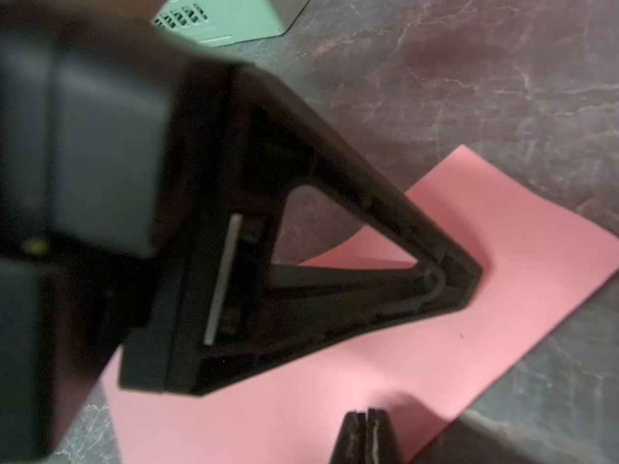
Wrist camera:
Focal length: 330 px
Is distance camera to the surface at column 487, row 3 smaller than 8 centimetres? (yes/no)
No.
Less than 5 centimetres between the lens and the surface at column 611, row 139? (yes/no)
No.
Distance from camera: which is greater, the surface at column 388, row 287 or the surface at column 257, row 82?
surface at column 388, row 287
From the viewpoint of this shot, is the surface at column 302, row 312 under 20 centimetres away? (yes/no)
Yes.
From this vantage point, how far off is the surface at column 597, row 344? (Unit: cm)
7.6
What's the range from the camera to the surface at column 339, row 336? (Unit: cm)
8.7
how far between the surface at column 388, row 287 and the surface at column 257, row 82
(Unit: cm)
6.1
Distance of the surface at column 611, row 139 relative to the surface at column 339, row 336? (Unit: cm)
11.1
